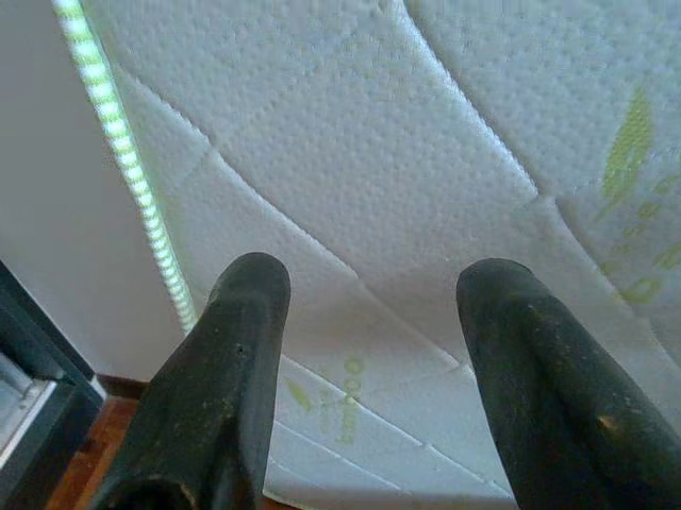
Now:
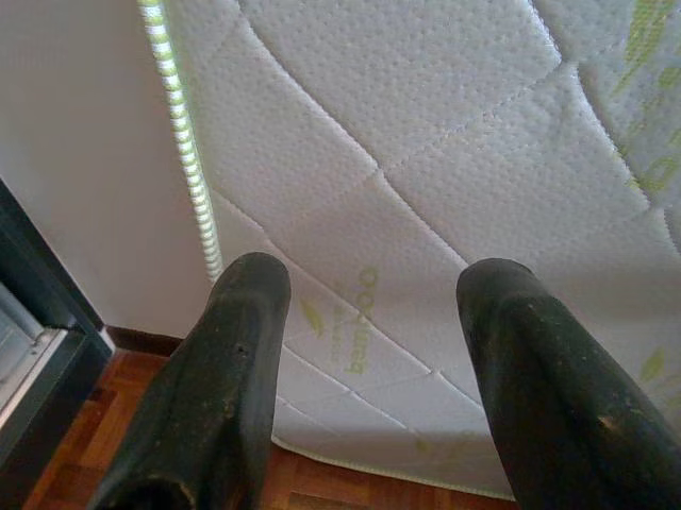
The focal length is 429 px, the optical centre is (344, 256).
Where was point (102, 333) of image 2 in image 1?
[93, 382]
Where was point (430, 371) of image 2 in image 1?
[421, 444]
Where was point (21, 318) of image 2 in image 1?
[8, 372]
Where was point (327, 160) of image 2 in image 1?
[306, 272]
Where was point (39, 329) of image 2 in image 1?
[28, 382]
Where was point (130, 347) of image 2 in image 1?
[122, 394]
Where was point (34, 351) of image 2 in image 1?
[23, 404]
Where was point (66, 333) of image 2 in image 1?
[55, 384]
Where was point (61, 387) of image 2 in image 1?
[50, 441]
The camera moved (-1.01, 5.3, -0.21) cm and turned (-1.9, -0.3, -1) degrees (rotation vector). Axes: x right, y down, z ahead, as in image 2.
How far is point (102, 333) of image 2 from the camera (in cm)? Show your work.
Match in image 1: (93, 382)
Lens distortion: small
With the camera's turn undone = (93, 382) rotated by (1.9, 0.3, 1) degrees = (96, 362)
Parallax in y = 362 - 333 = 29 px
Pixels from centre = 362 - 256 = 106 px
Depth = (focal length * move down - pixels from centre * move ahead) / parallax = (429 * 5.3 - 106 * (-0.21)) / 29 = (2273.7 - (-22.26)) / 29 = 2295.96 / 29 = 79.2 cm
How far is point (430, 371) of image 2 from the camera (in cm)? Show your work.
Match in image 1: (421, 444)
Lens distortion: small
With the camera's turn undone = (421, 444) rotated by (1.9, 0.3, 1) degrees = (419, 429)
Parallax in y = 429 - 371 = 58 px
Pixels from centre = 429 - 256 = 173 px
Depth = (focal length * move down - pixels from centre * move ahead) / parallax = (429 * 5.3 - 173 * (-0.21)) / 58 = (2273.7 - (-36.33)) / 58 = 2310.03 / 58 = 39.8 cm
